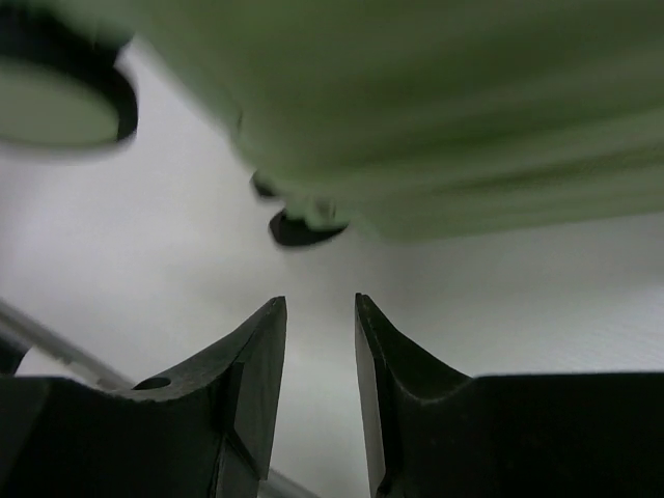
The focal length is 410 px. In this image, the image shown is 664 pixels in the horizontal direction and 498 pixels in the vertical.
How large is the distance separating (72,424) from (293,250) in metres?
0.268

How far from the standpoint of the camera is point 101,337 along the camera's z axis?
1.145ft

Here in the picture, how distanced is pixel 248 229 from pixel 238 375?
0.250m

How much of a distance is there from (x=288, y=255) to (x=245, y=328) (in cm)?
19.4

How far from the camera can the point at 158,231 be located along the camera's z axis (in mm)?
353

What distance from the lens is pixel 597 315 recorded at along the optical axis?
227mm

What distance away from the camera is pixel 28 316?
0.386 meters

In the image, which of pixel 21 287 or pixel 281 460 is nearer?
pixel 281 460

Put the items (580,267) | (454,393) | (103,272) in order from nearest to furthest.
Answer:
(454,393) < (580,267) < (103,272)

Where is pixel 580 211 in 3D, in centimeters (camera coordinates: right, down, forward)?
(14.0, -2.3, 23.1)

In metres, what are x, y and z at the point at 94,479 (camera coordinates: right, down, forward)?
(-0.023, 0.022, 0.039)

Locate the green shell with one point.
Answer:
(415, 104)

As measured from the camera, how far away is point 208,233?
33.4 cm

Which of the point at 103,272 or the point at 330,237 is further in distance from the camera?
the point at 103,272

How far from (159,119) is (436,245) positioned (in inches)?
11.22

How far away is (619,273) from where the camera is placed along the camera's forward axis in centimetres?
22.8

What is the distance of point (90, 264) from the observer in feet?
1.223

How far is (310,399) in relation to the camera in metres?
0.273
